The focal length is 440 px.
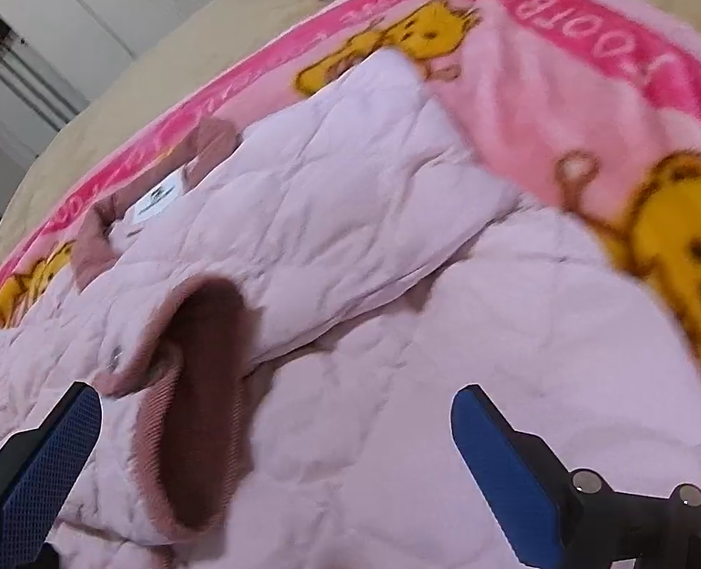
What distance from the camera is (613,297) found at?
0.507ft

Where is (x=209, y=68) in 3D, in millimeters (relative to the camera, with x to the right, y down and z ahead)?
(-266, -432, 751)

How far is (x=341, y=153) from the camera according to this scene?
265 millimetres

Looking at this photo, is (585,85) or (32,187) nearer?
(585,85)

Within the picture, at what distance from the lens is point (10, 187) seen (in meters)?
2.422

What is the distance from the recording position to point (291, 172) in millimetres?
277

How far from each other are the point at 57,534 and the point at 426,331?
289mm

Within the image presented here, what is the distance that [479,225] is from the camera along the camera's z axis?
21.0 cm

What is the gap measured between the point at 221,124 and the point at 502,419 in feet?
1.348

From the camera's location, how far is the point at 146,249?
312mm

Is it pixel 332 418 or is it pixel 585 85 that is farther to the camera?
pixel 585 85

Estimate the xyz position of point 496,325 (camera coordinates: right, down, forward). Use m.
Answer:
(0.061, 0.017, 0.173)

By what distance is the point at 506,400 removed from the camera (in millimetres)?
152

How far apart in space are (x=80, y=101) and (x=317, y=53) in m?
3.019

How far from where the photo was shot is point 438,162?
235 mm

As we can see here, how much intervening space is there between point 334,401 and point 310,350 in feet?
0.119

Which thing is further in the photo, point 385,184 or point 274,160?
point 274,160
